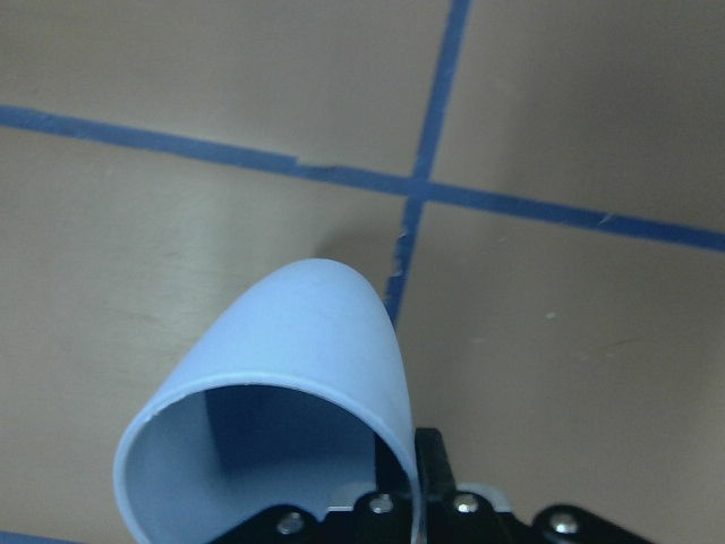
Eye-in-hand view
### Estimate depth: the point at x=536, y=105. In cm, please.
27

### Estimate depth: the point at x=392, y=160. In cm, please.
27

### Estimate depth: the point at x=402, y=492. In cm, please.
12

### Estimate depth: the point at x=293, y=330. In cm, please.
14

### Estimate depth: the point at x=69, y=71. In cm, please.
26

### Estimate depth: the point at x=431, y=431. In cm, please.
16

